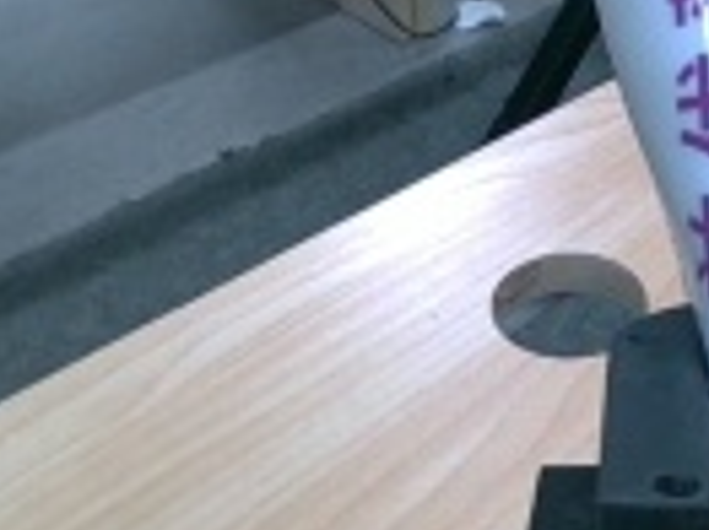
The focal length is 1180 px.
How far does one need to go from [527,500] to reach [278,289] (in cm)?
11.9

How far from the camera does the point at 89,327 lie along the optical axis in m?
1.323

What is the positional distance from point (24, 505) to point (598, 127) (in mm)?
234

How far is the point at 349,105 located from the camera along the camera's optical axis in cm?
156.2

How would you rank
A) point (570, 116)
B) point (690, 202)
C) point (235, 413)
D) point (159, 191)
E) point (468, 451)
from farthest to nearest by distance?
point (159, 191) → point (570, 116) → point (235, 413) → point (468, 451) → point (690, 202)

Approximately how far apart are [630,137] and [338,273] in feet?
0.404

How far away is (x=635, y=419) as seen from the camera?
83mm

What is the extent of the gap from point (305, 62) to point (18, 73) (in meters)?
0.365

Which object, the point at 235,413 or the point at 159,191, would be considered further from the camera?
the point at 159,191

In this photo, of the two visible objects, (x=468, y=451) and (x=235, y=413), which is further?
(x=235, y=413)

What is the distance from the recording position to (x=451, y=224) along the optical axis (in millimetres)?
407

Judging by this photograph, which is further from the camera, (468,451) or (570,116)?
(570,116)

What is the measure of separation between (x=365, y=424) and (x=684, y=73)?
0.263 meters

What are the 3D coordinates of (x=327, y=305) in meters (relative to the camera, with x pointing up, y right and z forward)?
(-0.013, -0.007, 0.384)

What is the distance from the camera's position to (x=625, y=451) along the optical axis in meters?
0.079

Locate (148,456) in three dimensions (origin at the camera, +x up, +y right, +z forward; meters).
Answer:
(-0.053, -0.054, 0.346)

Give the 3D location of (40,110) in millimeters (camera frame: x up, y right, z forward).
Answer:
(189, -374, 1628)

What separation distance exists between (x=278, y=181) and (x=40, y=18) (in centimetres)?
52.2

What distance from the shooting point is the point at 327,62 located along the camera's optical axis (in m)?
1.642

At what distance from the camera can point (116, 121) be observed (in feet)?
5.209

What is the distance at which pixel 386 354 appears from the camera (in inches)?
14.27

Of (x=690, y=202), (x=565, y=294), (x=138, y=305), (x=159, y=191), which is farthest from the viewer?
(x=159, y=191)

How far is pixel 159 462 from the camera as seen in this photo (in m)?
0.344
